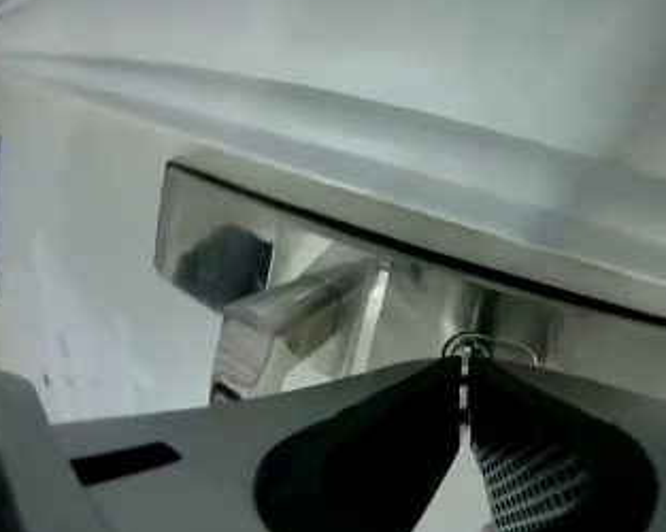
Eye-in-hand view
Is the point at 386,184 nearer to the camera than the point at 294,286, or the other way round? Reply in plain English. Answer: The point at 386,184, by the look of it.
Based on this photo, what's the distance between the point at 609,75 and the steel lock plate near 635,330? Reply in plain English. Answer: Approximately 4.0in.
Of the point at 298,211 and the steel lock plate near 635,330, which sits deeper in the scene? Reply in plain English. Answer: The point at 298,211, it's more distant.
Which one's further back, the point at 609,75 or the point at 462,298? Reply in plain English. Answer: My answer is the point at 462,298.
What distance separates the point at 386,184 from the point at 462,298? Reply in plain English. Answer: It's about 2.1in.
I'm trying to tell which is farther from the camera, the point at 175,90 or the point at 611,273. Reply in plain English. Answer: The point at 175,90 is more distant.
